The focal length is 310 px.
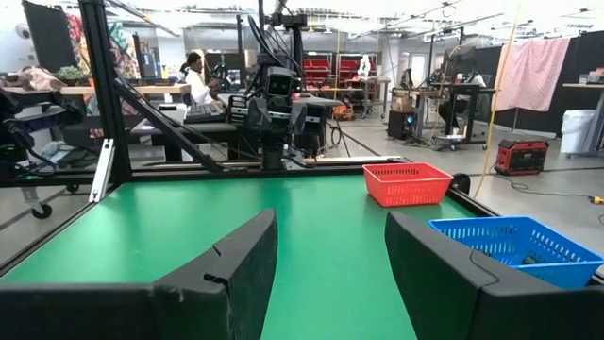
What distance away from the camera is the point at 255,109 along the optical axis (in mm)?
568

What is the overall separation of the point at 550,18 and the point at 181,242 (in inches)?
214.51

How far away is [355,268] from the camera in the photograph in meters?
0.452

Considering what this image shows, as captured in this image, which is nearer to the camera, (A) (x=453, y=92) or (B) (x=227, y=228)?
(B) (x=227, y=228)

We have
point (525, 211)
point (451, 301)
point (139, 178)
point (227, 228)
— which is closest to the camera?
point (451, 301)

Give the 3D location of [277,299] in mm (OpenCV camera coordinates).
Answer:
(-33, 163, 386)

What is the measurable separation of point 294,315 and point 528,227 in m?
0.372

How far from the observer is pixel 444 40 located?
455.7 centimetres

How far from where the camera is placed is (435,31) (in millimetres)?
4490

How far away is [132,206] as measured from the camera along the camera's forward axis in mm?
649

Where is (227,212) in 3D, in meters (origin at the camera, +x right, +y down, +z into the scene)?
(-0.156, 0.085, 0.622)

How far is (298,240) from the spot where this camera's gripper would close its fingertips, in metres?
0.428

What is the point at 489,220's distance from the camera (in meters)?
0.447

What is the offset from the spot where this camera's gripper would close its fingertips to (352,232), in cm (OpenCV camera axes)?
(7.7, 9.2, 44.2)

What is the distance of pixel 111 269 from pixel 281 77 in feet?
1.390

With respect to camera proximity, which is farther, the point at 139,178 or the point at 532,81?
the point at 532,81

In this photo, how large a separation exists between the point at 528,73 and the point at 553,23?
1.109m

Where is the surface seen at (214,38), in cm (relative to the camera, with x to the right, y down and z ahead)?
(-122.7, -182.4, 415.9)

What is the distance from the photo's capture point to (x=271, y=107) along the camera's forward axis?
0.593 m

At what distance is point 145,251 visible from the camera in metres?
0.487

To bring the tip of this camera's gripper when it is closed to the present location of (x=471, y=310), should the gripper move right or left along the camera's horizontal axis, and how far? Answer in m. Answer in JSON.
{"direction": "right", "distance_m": 0.022}

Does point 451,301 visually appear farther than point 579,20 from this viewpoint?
No

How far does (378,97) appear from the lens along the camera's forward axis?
4791 millimetres

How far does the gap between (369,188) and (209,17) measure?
4.218 meters

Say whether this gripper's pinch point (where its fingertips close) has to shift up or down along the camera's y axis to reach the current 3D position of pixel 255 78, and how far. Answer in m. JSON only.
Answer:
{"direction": "up", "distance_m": 0.209}

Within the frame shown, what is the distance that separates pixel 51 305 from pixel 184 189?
76.0 centimetres

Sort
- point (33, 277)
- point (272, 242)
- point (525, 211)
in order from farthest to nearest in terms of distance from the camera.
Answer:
point (525, 211), point (33, 277), point (272, 242)
